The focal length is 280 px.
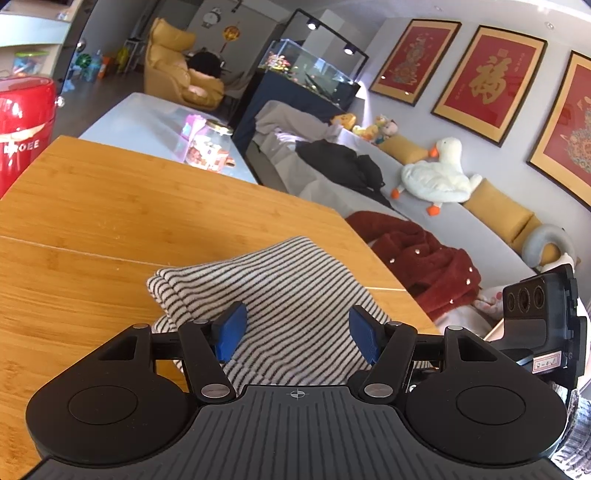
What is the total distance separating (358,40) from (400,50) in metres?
1.361

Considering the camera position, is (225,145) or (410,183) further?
(410,183)

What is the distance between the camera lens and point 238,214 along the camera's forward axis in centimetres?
38.0

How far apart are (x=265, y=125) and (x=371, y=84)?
50.01 inches

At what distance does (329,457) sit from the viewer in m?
0.040

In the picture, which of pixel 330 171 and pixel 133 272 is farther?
pixel 330 171

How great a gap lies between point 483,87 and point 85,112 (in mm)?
3245

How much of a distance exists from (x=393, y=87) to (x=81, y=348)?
279.4cm

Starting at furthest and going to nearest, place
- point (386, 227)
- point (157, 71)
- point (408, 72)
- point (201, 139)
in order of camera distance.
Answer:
point (408, 72) > point (157, 71) > point (386, 227) > point (201, 139)

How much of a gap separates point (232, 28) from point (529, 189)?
19.194 ft

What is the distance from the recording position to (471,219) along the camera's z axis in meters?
1.316

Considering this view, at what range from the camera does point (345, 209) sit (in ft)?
3.922

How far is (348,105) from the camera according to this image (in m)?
2.628

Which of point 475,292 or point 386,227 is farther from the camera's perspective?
point 386,227

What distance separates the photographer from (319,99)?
2.410 m

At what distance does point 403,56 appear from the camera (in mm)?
2106

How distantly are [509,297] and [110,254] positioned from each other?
1.166 ft

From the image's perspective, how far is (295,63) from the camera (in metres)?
2.199

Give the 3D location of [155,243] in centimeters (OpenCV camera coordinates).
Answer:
(-13.5, -0.2, 24.3)

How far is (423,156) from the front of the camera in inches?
69.88

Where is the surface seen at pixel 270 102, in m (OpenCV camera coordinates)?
(-0.232, -1.273, 2.228)

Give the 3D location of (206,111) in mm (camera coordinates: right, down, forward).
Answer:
(-802, -1193, 2173)

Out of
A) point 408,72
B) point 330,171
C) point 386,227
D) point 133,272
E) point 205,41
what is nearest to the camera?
point 133,272
